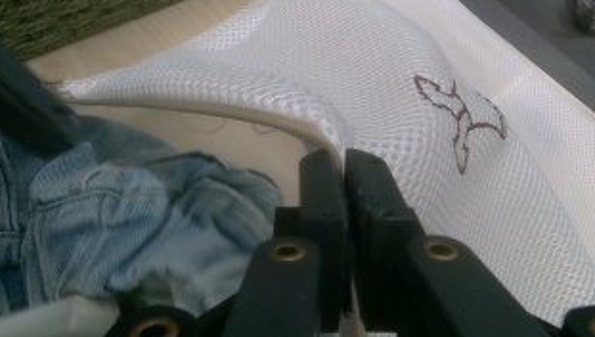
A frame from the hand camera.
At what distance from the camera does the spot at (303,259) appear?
2.7 inches.

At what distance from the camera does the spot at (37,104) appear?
4.8 inches.

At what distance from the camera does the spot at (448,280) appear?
2.5 inches.

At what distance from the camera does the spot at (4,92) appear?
4.6 inches.

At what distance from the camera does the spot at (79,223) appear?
7.6 inches.

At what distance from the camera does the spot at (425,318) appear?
2.4 inches.

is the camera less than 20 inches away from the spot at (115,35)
yes

